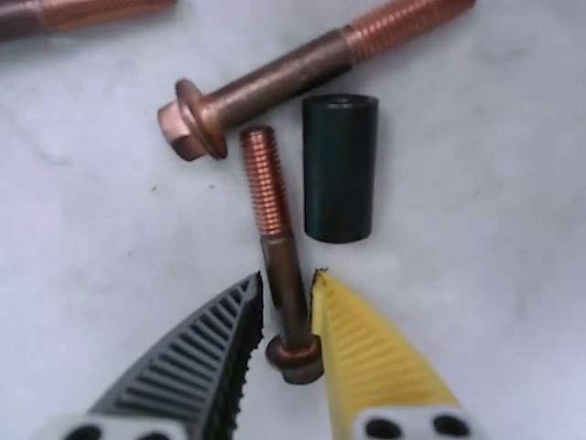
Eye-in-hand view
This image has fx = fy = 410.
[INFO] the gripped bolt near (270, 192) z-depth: 13 cm
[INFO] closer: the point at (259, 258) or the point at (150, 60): the point at (150, 60)
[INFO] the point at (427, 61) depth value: 11 cm
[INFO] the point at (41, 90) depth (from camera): 13 cm
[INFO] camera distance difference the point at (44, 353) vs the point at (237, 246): 3 cm
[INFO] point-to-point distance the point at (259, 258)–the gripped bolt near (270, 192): 3 cm
